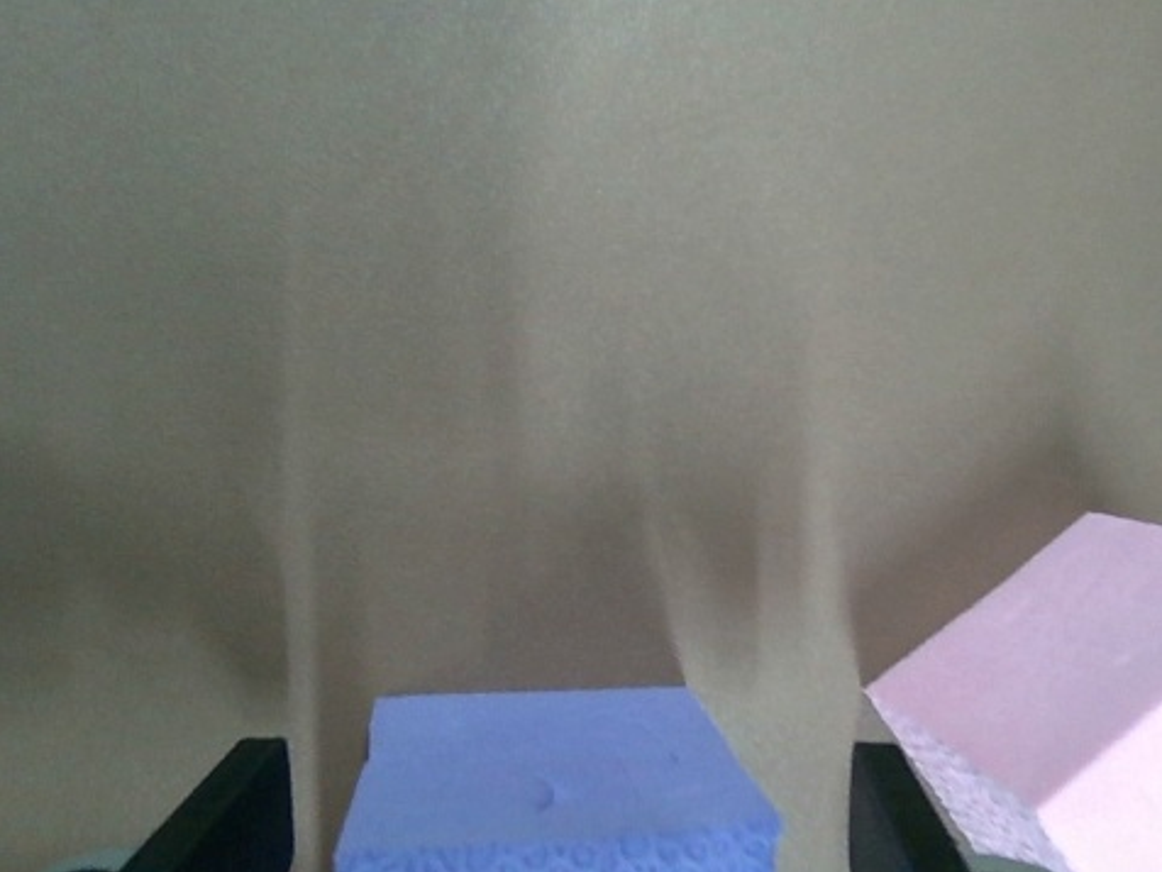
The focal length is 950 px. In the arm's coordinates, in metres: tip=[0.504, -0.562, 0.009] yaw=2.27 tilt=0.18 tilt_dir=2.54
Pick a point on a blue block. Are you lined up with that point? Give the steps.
Blue block: pixel (555, 853)
Where the gripper would land: (570, 796)
Error right in the picture ≈ -0.007 m
Error up in the picture ≈ 0.011 m, ignoring height (the point only appears below the landing spot because of the viewpoint)
Picture right, in the arm's axes = (cos(yaw), sin(yaw)) = (cos(2.27), sin(2.27)) = (-0.644, 0.765)
Picture up, in the arm's axes = (-sin(yaw), cos(yaw)) = (-0.765, -0.644)
Move = error right × picture right + error up × picture up = -0.007 × (-0.644, 0.765) + 0.011 × (-0.765, -0.644) = (-0.004, -0.012) m
New position = tip + move = (0.504, -0.562) + (-0.004, -0.012) = (0.500, -0.574) m
Distance to move = √((-0.004)² + (-0.012)²) = 0.013 m
Lined up (within 0.02 m)? 0.013 < 0.02, so yes
